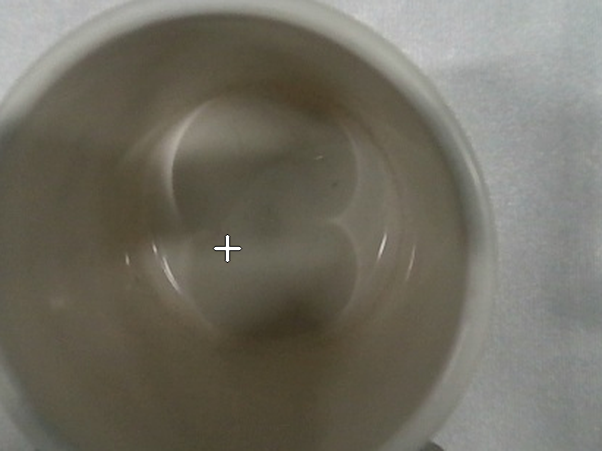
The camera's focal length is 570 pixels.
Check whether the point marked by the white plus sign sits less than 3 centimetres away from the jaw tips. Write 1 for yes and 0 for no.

0

